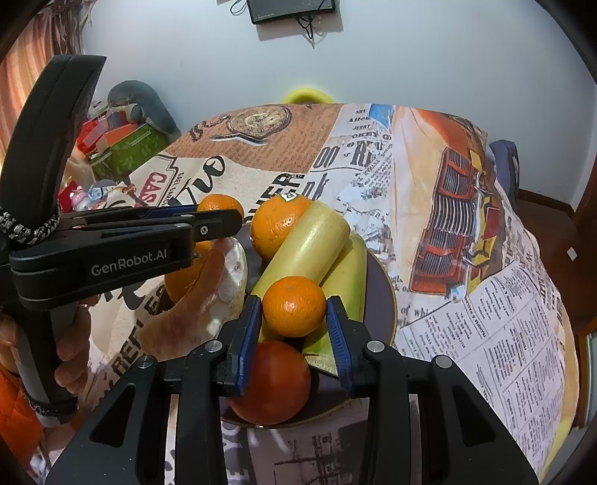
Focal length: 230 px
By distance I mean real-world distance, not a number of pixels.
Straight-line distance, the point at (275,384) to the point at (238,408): 1 inch.
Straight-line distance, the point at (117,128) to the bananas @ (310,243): 60 inches.
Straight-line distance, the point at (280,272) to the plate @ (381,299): 3 inches.
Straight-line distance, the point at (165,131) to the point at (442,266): 64 inches.
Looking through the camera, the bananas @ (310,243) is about 6 inches away.
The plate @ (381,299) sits 6 inches from the camera.
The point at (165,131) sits 48 inches from the camera.
